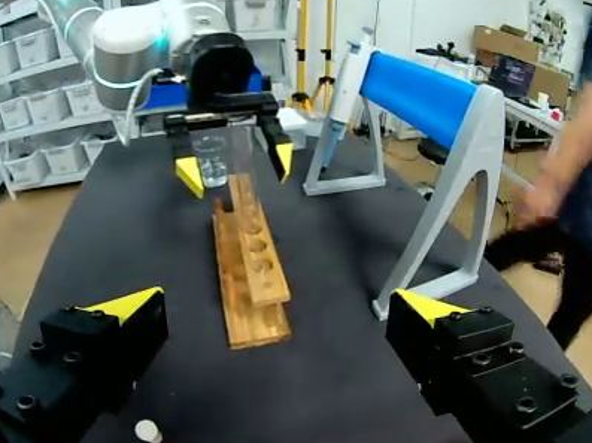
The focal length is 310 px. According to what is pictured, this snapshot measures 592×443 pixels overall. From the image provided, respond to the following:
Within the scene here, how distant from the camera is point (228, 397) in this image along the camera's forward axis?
0.281m

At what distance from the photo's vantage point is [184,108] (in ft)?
5.888

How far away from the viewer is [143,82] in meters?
0.384

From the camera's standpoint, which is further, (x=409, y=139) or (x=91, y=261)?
(x=409, y=139)

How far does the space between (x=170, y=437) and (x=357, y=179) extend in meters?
0.527

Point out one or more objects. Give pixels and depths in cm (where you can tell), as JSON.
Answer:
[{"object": "rack", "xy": [246, 267]}, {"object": "stopper", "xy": [146, 431], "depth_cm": 21.7}]

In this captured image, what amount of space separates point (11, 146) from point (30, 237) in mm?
957

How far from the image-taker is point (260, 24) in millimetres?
1644

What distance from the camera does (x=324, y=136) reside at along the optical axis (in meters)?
0.521

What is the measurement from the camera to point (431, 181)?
217.4 centimetres

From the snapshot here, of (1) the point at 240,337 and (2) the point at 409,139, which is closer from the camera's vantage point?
(1) the point at 240,337

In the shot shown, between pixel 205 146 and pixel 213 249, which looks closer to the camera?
pixel 213 249

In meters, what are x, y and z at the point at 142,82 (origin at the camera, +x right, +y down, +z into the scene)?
(-0.219, -0.193, 0.378)

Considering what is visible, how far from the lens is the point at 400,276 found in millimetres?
333

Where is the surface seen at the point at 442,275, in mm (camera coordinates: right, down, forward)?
(211, 82, 418)

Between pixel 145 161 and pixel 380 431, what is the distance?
0.708 metres

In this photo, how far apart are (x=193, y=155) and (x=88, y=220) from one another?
353mm

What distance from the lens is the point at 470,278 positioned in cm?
38.9
